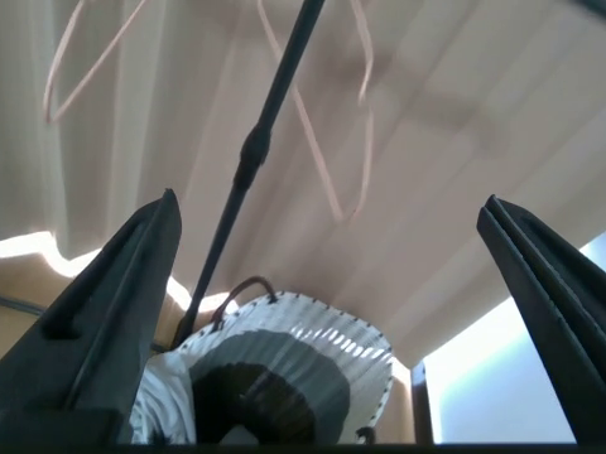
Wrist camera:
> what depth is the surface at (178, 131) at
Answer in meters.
0.834 meters
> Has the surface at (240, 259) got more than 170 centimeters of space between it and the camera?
no
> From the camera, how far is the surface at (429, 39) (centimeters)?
66.9 centimeters
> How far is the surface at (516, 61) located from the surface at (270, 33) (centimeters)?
40.8 centimeters
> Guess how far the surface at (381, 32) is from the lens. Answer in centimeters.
66.4 centimeters
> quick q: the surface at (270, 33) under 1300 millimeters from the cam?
yes
